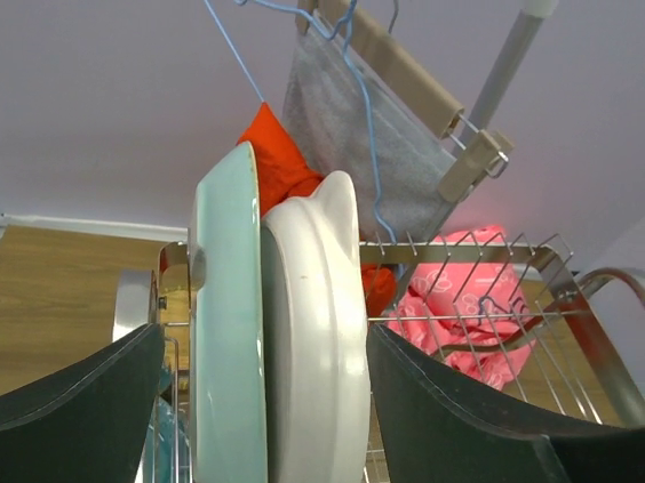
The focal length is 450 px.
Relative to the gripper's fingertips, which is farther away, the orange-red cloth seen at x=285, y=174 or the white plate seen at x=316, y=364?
the orange-red cloth
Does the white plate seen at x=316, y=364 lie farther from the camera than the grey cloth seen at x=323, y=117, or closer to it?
closer
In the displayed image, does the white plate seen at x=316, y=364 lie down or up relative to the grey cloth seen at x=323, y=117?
down
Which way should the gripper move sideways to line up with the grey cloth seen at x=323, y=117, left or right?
right
